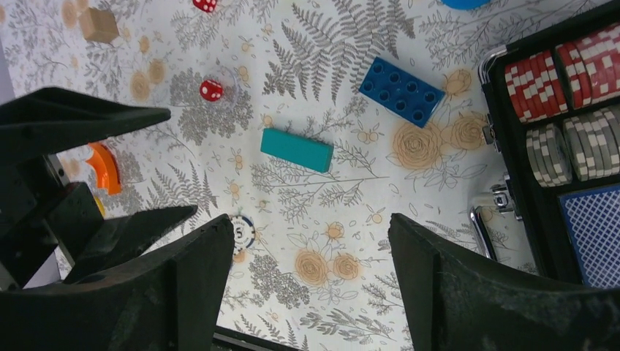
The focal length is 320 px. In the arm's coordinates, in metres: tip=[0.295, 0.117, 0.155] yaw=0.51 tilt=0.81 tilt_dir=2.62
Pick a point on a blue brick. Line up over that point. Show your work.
Blue brick: at (401, 93)
Spot straight below the gripper: (395, 169)
Error right in the image ~ 0.005 m
Error up in the image ~ 0.064 m
Image right, in the arm's axes = (cos(yaw), sin(yaw)) = (cos(0.51), sin(0.51)) = (0.873, 0.488)
Image up, in the arm's axes = (-sin(yaw), cos(yaw)) = (-0.488, 0.873)
Move = error right * image right + error up * image up = 0.005 * (0.873, 0.488) + 0.064 * (-0.488, 0.873) = (-0.027, 0.058) m
Goal = tip + move = (0.295, 0.117) + (-0.027, 0.058) = (0.268, 0.175) m
Distance to move = sqrt((-0.027)**2 + 0.058**2) = 0.064 m
Lined up to begin with (within 0.02 m)? 0.064 >= 0.02, so no
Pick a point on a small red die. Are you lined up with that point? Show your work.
Small red die: at (212, 91)
Spot straight below the gripper: (395, 169)
Error right in the image ~ -0.193 m
Error up in the image ~ 0.073 m
Image right, in the arm's axes = (cos(yaw), sin(yaw)) = (cos(0.51), sin(0.51)) = (0.873, 0.488)
Image up, in the arm's axes = (-sin(yaw), cos(yaw)) = (-0.488, 0.873)
Move = error right * image right + error up * image up = -0.193 * (0.873, 0.488) + 0.073 * (-0.488, 0.873) = (-0.204, -0.030) m
Goal = tip + move = (0.295, 0.117) + (-0.204, -0.030) = (0.091, 0.087) m
Distance to move = sqrt((-0.204)**2 + (-0.030)**2) = 0.206 m
Lined up (within 0.02 m)? 0.206 >= 0.02, so no
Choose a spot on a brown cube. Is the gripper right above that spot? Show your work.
Brown cube: at (97, 22)
Spot straight below the gripper: (395, 169)
Error right in the image ~ -0.379 m
Error up in the image ~ 0.165 m
Image right, in the arm's axes = (cos(yaw), sin(yaw)) = (cos(0.51), sin(0.51)) = (0.873, 0.488)
Image up, in the arm's axes = (-sin(yaw), cos(yaw)) = (-0.488, 0.873)
Move = error right * image right + error up * image up = -0.379 * (0.873, 0.488) + 0.165 * (-0.488, 0.873) = (-0.411, -0.041) m
Goal = tip + move = (0.295, 0.117) + (-0.411, -0.041) = (-0.116, 0.076) m
Distance to move = sqrt((-0.411)**2 + (-0.041)**2) = 0.413 m
Lined up (within 0.02 m)? 0.413 >= 0.02, so no
